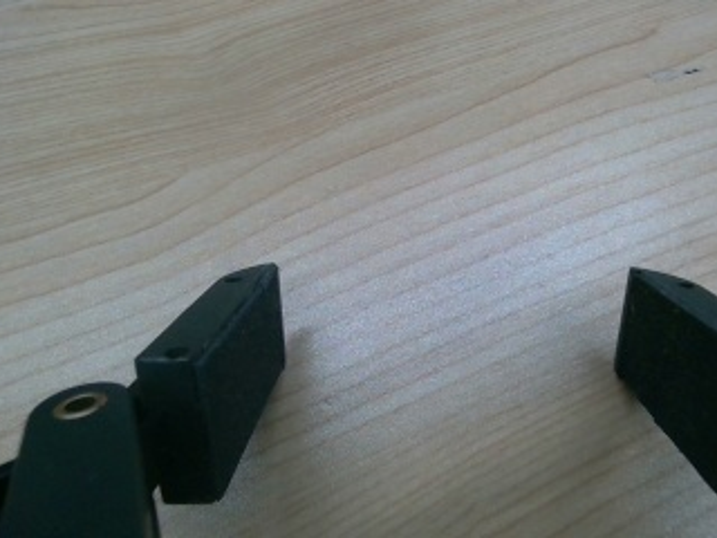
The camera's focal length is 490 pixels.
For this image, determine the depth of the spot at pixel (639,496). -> 0.094 meters.
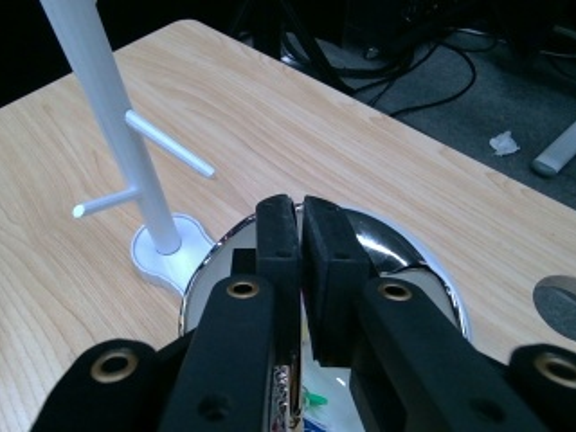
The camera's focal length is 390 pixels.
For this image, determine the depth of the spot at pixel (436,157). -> 0.366 meters.
